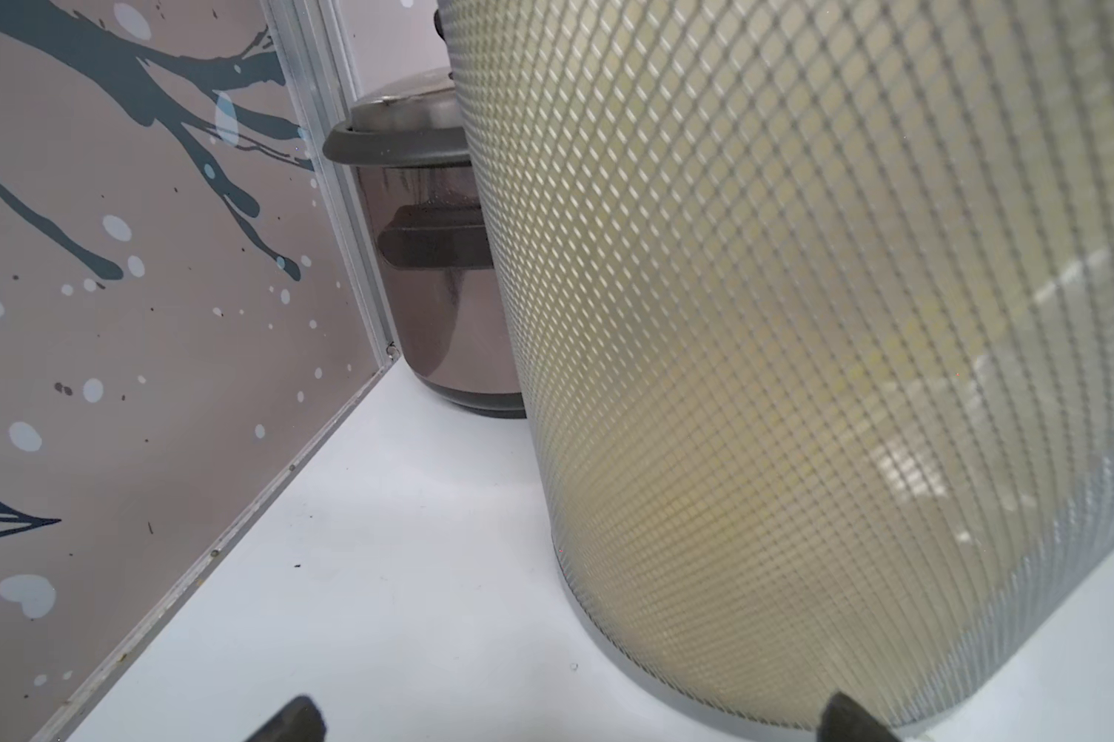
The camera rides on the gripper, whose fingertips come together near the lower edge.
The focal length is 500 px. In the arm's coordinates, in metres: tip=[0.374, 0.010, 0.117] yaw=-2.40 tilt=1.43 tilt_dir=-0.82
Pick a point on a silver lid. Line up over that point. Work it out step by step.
Silver lid: pixel (417, 103)
Where the gripper would land: below the picture
Gap right in the picture ≈ -0.075 m
Gap up in the picture ≈ 0.269 m
Picture right, in the arm's axes = (cos(yaw), sin(yaw)) = (cos(-2.40), sin(-2.40)) = (-0.737, -0.675)
Picture up, in the arm's axes = (-sin(yaw), cos(yaw)) = (0.675, -0.737)
Move = gap right × picture right + gap up × picture up = -0.075 × (-0.737, -0.675) + 0.269 × (0.675, -0.737) = (0.237, -0.148) m
Goal = tip + move = (0.374, 0.010) + (0.237, -0.148) = (0.611, -0.138) m
Length of the move = √(0.237² + (-0.148)²) = 0.279 m
Lined up before moving (within 0.02 m)? 0.279 ≥ 0.02, so no
